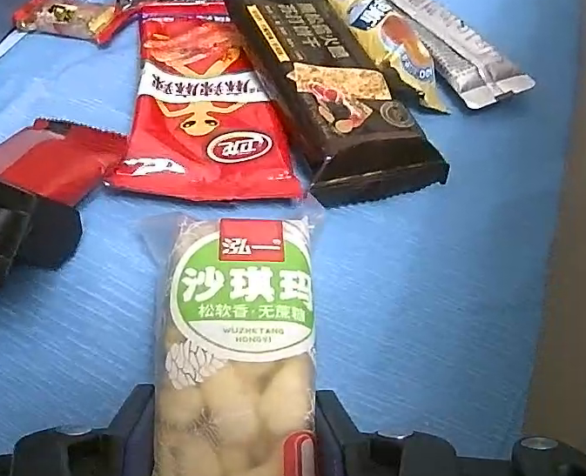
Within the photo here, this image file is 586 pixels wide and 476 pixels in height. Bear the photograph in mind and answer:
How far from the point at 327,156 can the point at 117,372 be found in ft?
0.319

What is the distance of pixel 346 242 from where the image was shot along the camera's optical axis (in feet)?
0.717

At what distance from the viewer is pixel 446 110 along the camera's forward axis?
0.265 m

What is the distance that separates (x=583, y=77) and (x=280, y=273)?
197 mm

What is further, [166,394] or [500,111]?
[500,111]

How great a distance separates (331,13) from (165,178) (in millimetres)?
108

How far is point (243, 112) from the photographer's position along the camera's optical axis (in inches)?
9.52

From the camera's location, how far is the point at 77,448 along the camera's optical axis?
0.302ft

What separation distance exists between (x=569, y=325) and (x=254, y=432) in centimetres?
9.3

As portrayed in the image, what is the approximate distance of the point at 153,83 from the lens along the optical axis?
0.829 feet

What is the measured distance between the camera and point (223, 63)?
26.3 cm

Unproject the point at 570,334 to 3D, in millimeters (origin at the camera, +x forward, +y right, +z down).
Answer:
(161, 74, 25)

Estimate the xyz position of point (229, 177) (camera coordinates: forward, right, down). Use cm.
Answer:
(22.0, -2.1, -2.0)

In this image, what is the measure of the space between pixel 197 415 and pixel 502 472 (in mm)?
64

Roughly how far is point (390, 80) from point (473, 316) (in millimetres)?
105

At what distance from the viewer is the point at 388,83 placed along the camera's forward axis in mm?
258

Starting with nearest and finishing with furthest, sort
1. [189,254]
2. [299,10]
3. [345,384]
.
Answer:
[189,254] < [345,384] < [299,10]

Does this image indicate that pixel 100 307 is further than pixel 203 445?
Yes

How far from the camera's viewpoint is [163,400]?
0.428ft

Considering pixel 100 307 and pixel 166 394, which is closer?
pixel 166 394

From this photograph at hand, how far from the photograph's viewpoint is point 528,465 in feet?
0.273

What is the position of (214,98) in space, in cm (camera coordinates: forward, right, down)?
(24.7, -3.0, -5.4)

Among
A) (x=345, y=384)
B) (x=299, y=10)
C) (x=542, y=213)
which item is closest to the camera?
(x=345, y=384)
